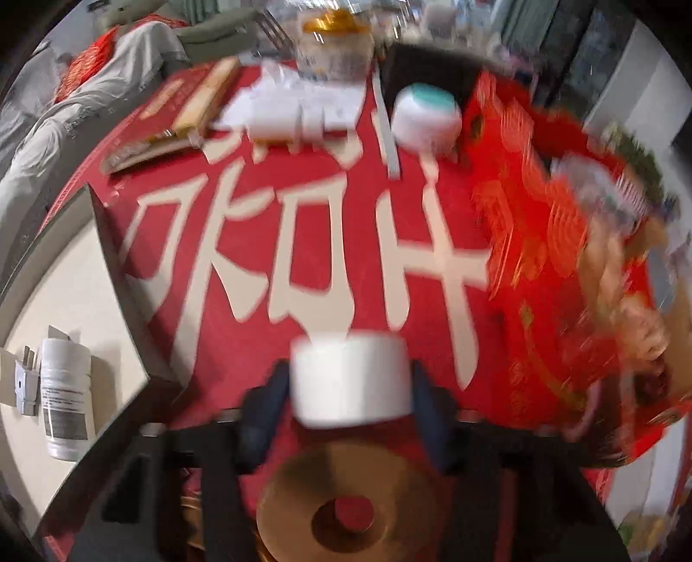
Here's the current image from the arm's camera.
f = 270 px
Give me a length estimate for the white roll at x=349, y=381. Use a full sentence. In the real world, the longest dimension of the white roll at x=349, y=381 is about 4.4 cm.
